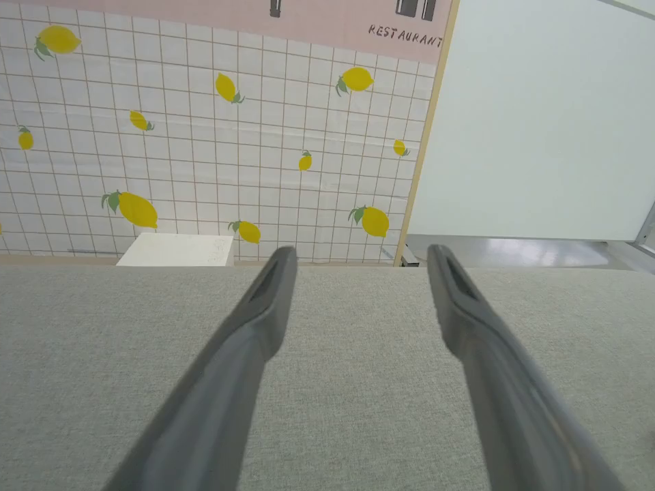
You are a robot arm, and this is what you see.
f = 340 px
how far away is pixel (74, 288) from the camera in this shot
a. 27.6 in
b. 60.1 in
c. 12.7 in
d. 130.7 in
c
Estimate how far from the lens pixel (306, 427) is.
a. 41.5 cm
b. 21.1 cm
b
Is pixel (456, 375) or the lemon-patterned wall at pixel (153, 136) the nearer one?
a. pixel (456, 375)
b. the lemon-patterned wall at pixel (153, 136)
a
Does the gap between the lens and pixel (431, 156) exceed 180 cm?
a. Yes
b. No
b
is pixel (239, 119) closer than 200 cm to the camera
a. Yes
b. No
a
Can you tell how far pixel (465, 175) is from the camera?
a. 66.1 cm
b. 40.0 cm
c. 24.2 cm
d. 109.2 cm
d
